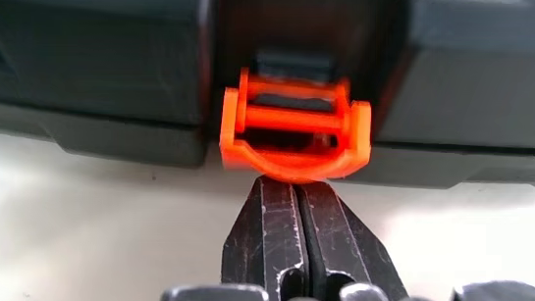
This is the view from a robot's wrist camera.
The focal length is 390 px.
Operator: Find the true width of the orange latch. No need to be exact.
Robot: Close to 3 cm.
